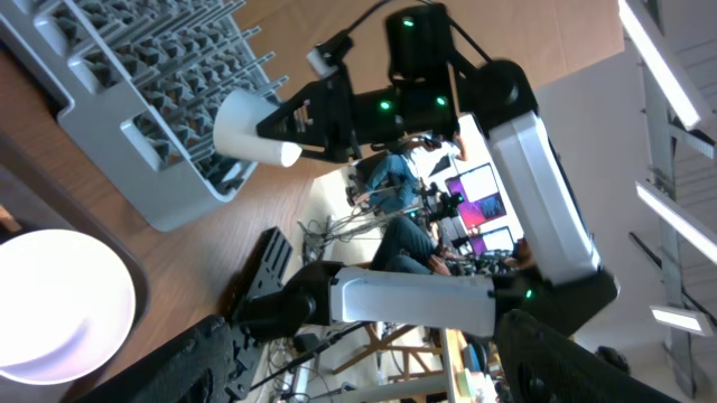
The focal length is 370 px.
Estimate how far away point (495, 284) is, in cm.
43.0
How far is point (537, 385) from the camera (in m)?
0.070
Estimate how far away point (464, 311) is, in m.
0.422
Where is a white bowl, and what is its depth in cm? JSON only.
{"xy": [65, 281], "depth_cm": 32.4}
